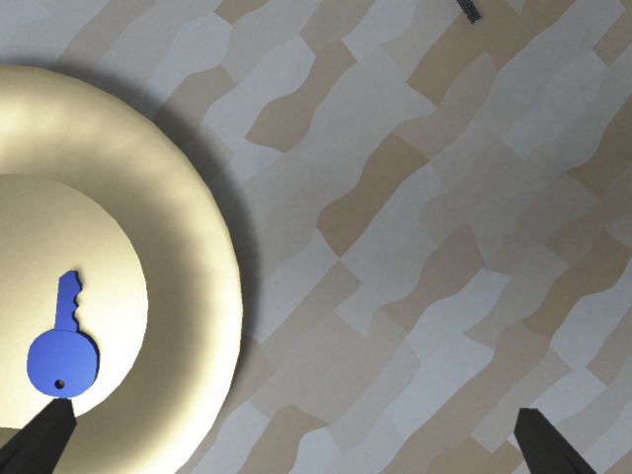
* **the key @ (64, 349) distance from viewpoint (centimetres):** 19.5
* **point (368, 350) depth from viewpoint (centimetres):** 20.5
* **est. distance the key @ (64, 349) to point (400, 467) (centimetres):** 14.2
* **point (303, 174) distance to camera (centimetres):** 20.0
* **sensor-to-plate @ (128, 265) distance (centimetres):** 19.7
* **point (115, 137) distance from lens (centimetres):** 18.5
* **point (150, 371) camera distance (centimetres):** 19.7
* **estimated depth of point (305, 3) (centimetres):** 19.6
